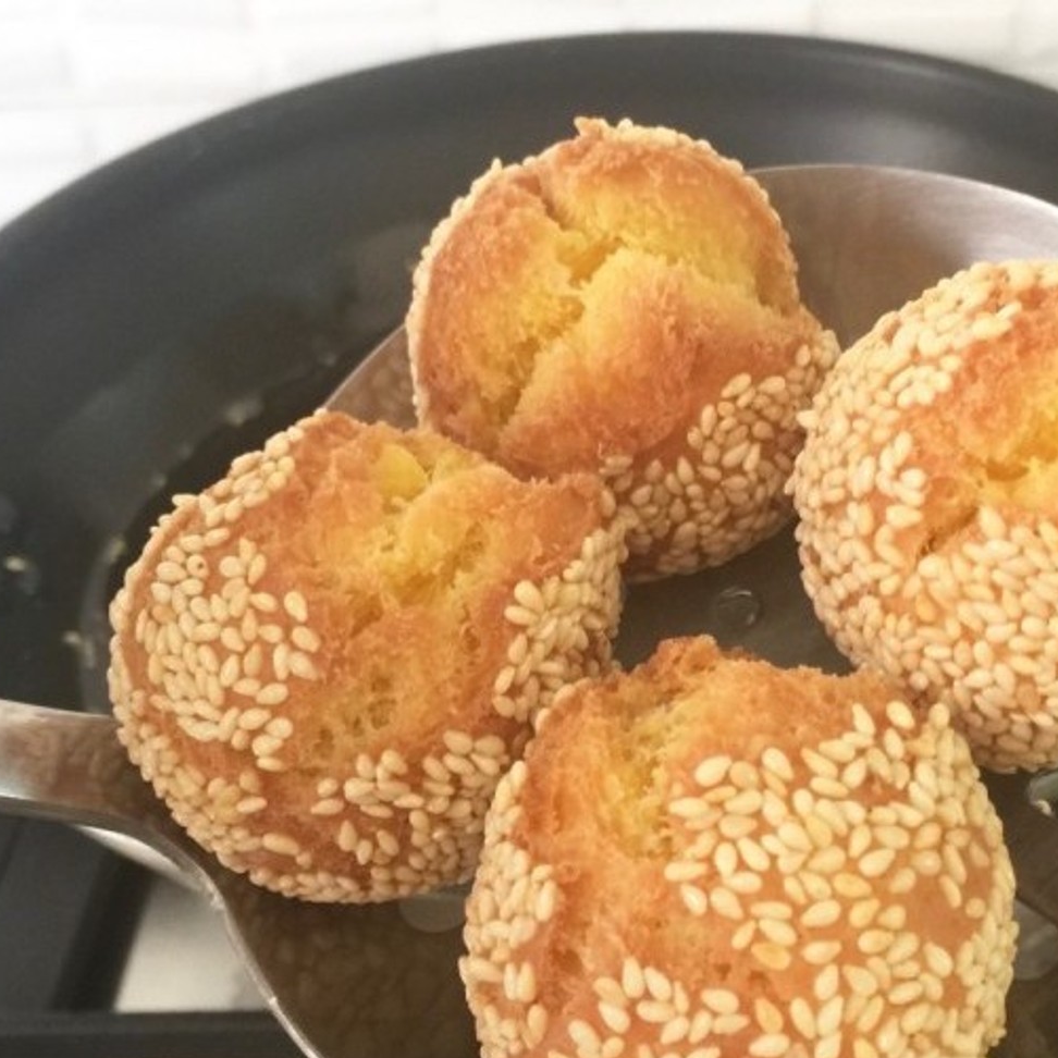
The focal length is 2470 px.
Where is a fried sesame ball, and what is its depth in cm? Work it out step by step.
Location: (736, 923)
Edges: (479, 1020), (998, 822)
Span in the image = sqrt((998 - 479)**2 + (1020 - 822)**2) = 555 px
True span ~ 4.8 cm
Depth = focal length * true span / span in the image = 2470 * 4.8 / 555 = 21.4 cm
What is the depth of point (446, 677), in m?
0.230
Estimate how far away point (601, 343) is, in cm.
24.5
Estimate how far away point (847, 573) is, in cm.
23.5
